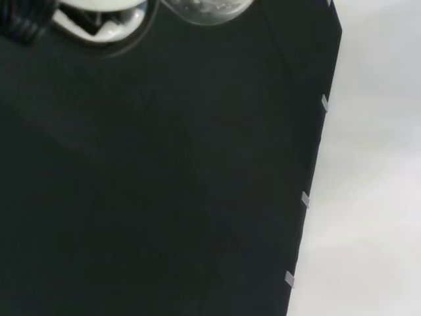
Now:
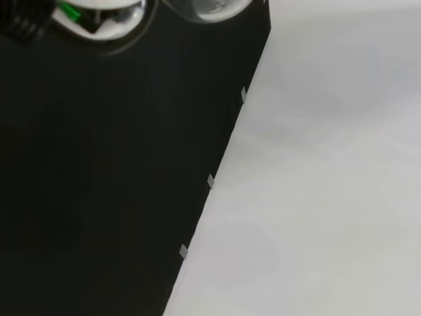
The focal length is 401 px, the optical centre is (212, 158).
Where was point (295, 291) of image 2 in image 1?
out of view
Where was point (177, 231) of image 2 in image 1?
[279, 257]
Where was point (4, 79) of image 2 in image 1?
[77, 121]
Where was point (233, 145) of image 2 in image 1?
[323, 158]
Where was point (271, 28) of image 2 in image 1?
[342, 31]
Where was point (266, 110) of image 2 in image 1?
[352, 114]
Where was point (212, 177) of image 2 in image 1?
[306, 194]
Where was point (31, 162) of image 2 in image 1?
[115, 199]
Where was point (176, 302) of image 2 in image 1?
out of view
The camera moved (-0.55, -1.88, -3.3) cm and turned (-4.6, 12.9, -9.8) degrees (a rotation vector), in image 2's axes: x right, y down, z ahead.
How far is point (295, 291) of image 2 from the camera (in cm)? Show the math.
Match in image 1: out of view, so can't triangulate
Depth: about 72.4 cm
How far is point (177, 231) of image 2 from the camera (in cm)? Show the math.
Match in image 1: (279, 257)
Lens distortion: small
Without the rotation = (279, 257) rotated by (4.6, -12.9, 9.8) degrees = (173, 225)
Disparity in y = 225 - 231 = -6 px, too small to triangulate
Depth: about 77.6 cm
